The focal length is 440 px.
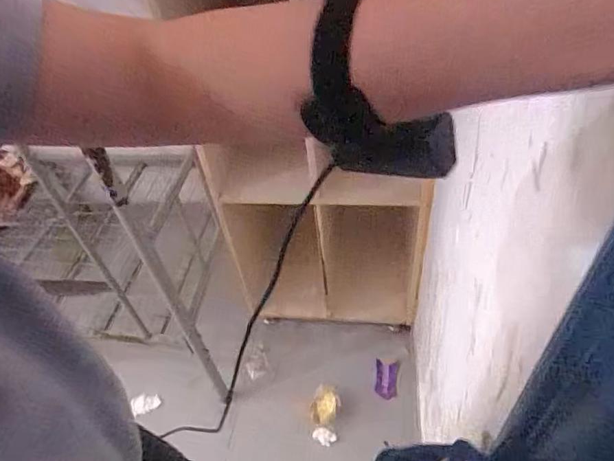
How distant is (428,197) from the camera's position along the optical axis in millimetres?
1159

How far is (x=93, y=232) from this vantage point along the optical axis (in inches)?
38.35

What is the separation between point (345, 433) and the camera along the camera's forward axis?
1.45 m

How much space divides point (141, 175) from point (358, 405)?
4.434ft

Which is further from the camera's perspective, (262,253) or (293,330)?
(293,330)

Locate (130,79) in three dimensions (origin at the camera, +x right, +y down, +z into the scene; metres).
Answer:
(-0.110, -0.094, 0.273)

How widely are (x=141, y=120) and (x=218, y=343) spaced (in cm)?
143.7

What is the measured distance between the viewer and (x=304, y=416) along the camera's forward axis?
1.50m

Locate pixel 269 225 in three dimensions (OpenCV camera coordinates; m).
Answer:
(-0.113, -0.015, 1.333)

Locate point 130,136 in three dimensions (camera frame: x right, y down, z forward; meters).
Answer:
(-0.119, -0.064, 0.298)

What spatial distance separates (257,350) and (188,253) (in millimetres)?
485

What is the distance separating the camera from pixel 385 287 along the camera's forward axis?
1.47 metres

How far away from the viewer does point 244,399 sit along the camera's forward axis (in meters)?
1.57

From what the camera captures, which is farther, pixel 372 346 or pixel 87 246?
pixel 372 346

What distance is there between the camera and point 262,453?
4.705 ft

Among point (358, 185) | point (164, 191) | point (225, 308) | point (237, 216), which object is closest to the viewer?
point (358, 185)

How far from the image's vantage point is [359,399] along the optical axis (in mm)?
1515

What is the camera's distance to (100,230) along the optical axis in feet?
3.18

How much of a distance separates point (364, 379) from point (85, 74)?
1466 mm

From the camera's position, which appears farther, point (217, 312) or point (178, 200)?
point (178, 200)

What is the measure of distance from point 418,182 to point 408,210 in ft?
0.41

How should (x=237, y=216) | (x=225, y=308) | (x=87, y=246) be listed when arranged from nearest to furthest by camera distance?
1. (x=87, y=246)
2. (x=237, y=216)
3. (x=225, y=308)

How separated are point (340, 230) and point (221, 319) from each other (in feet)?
1.90
